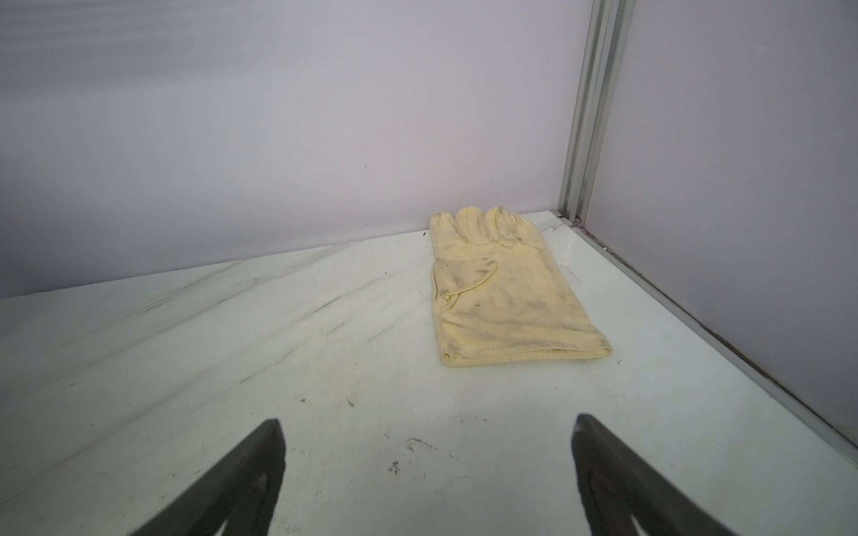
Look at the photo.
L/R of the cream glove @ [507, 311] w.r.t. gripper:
right
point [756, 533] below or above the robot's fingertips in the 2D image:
below
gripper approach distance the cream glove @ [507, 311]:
16 cm
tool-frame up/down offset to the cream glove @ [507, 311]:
7 cm down
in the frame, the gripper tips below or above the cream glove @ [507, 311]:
below
